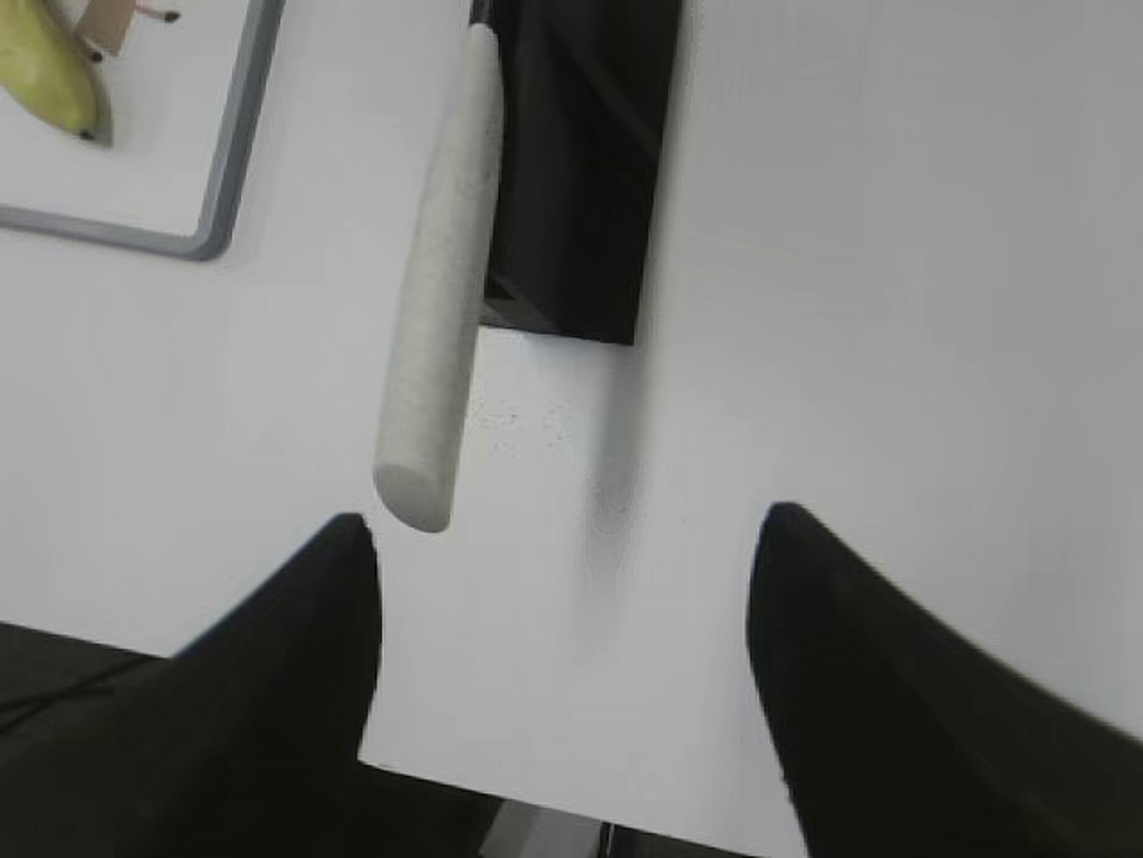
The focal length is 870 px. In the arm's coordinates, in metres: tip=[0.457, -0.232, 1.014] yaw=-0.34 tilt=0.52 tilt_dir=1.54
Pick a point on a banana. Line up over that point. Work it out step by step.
Banana: pixel (45, 75)
Going straight down, the gripper lands at: (656, 498)
Error right in the image ≈ -0.255 m
Error up in the image ≈ 0.180 m
Image right, in the arm's axes = (cos(yaw), sin(yaw)) = (cos(-0.34), sin(-0.34)) = (0.943, -0.333)
Image up, in the arm's axes = (-sin(yaw), cos(yaw)) = (0.333, 0.943)
Move = error right × image right + error up × image up = -0.255 × (0.943, -0.333) + 0.180 × (0.333, 0.943) = (-0.181, 0.255) m
Target = tip + move = (0.457, -0.232) + (-0.181, 0.255) = (0.276, 0.023) m
Length of the move = √((-0.181)² + 0.255²) = 0.313 m
Already lined up (within 0.02 m)? 0.313 ≥ 0.02, so no
